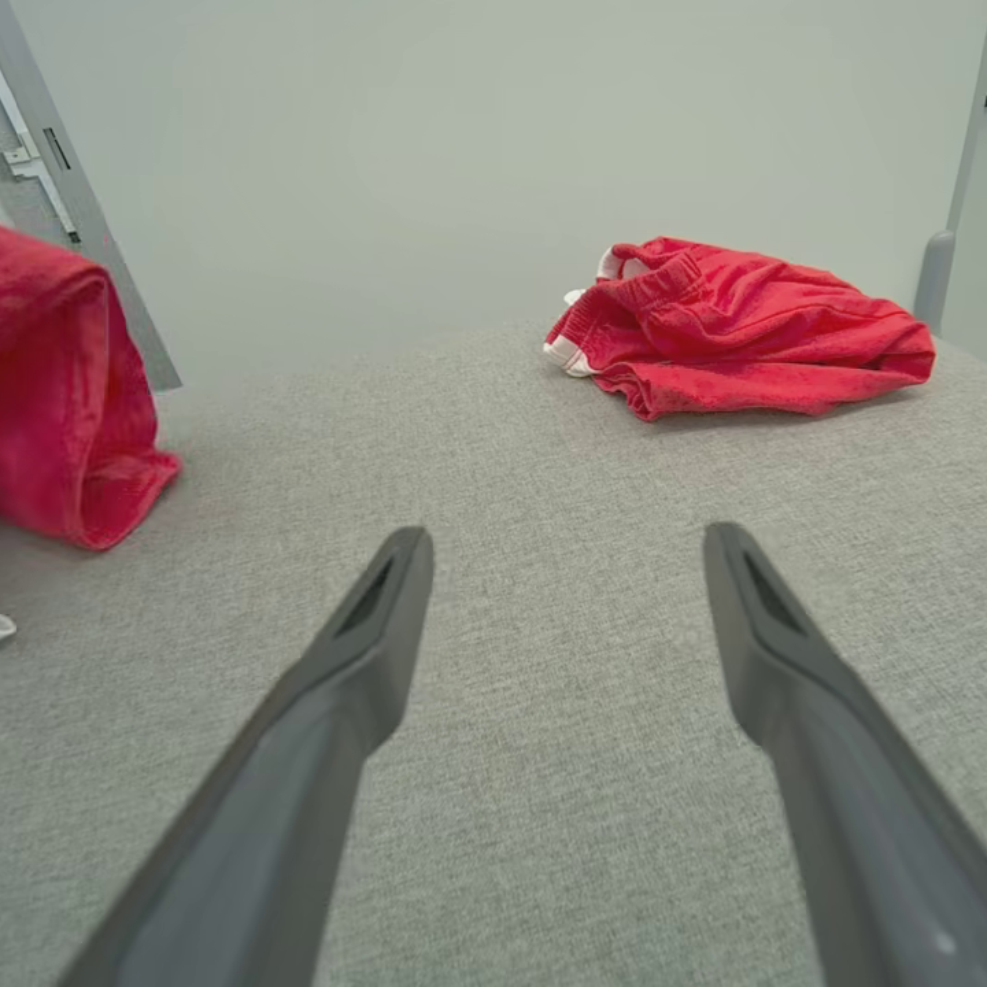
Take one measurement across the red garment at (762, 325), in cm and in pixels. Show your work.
Real size ≈ 17.8 cm
Endpoints: (549, 333), (915, 320)
Apparent size = √((915 - 549)² + (333 - 320)²) = 366 px
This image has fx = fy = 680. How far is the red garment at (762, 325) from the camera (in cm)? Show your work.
Distance = focal length × real size / apparent size = 680 × 17.8 / 366 = 33.1 cm
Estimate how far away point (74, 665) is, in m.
0.229
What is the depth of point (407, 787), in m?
0.187
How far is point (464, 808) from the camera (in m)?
0.181
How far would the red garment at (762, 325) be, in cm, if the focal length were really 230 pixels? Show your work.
Distance = focal length × real size / apparent size = 230 × 17.8 / 366 = 11.2 cm
